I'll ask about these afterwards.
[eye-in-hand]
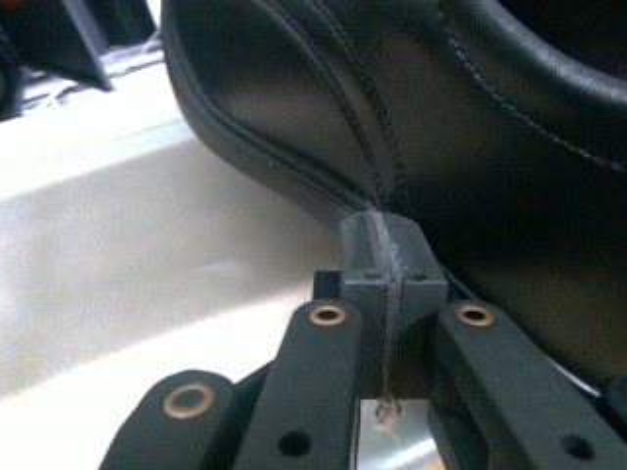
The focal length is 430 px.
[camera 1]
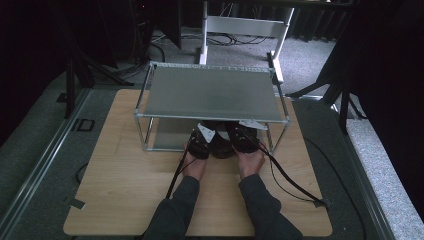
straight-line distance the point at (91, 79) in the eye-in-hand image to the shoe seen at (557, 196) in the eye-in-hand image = 1934 millimeters
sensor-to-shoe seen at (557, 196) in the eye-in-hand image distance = 90 millimeters
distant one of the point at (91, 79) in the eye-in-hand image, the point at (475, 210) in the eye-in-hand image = the point at (91, 79) in the eye-in-hand image
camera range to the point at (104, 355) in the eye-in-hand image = 176 millimeters
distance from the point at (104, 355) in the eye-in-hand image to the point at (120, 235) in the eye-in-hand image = 70 millimeters
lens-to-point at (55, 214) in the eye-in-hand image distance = 243 millimeters
